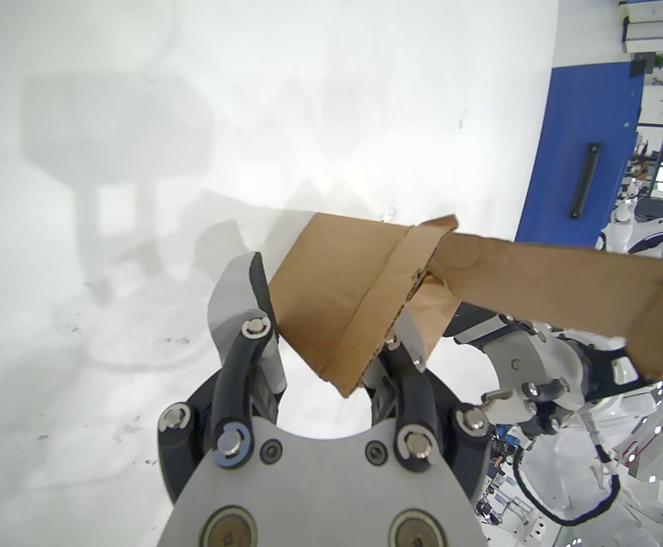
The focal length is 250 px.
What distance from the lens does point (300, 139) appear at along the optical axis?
0.15m

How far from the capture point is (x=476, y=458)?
6.4cm

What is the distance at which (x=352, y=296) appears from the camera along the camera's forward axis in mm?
110

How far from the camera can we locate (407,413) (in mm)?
66

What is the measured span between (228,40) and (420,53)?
157 millimetres

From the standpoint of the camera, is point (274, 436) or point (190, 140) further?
point (190, 140)

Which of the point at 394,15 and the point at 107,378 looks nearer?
the point at 107,378

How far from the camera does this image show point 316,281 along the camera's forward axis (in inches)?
5.31

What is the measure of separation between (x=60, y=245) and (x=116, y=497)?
0.557ft

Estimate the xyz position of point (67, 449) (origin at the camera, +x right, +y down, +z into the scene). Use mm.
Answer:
(-142, 94, 122)

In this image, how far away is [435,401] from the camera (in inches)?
3.03

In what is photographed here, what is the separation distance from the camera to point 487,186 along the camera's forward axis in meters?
0.33

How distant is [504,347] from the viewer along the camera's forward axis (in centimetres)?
19.1

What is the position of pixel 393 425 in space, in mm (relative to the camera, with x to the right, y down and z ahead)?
(18, 38, 64)

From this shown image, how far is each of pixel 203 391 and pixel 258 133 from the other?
12.9 centimetres

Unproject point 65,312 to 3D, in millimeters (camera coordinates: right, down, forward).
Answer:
(-119, 15, 107)

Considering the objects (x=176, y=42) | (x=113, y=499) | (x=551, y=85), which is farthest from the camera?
(x=551, y=85)

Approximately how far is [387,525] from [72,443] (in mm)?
175

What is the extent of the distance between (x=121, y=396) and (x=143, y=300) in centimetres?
5.9

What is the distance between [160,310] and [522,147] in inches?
20.45

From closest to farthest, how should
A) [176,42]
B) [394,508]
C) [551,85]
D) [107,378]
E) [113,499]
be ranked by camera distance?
[394,508] → [176,42] → [107,378] → [113,499] → [551,85]

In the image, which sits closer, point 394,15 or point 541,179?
point 394,15

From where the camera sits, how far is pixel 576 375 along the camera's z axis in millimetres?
175
